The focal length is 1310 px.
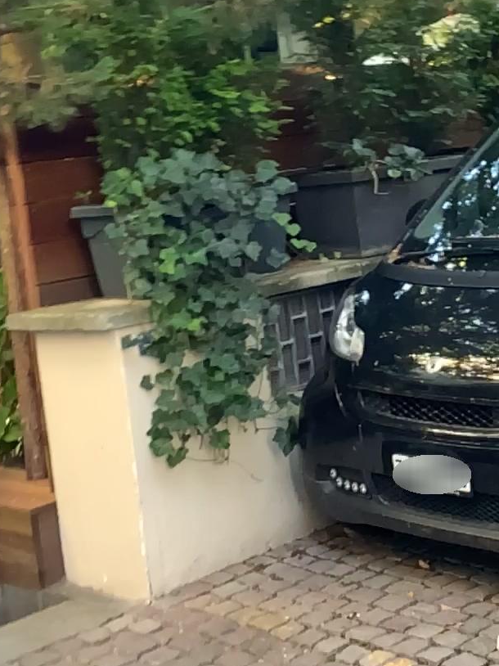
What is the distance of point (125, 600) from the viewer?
14.2ft

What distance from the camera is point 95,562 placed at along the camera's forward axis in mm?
4473

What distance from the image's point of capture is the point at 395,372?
13.2ft

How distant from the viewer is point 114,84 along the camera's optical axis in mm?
4389

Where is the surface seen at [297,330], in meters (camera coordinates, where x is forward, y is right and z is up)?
(4.80, 0.18, 0.01)

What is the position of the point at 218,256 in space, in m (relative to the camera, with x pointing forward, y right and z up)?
(4.38, -0.11, 0.26)

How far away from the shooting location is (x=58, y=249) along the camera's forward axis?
4730 mm

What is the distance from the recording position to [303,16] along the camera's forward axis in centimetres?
469

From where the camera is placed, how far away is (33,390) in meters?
4.68

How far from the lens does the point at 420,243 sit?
15.1 ft

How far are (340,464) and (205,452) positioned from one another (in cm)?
45

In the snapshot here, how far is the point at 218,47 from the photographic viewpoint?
461 cm

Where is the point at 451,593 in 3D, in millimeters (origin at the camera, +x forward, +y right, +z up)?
(4011, 604, -773)
